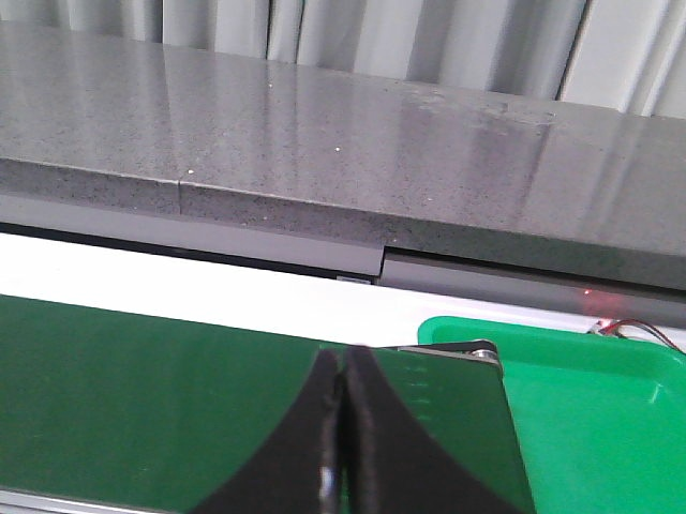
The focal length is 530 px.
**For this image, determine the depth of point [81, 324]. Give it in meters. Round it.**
0.38 meters

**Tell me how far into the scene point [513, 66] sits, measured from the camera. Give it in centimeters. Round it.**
107 centimeters

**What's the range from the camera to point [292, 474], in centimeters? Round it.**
7 centimeters

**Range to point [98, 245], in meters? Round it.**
0.60 meters

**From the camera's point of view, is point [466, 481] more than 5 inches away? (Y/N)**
N

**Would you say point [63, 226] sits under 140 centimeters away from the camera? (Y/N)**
Y

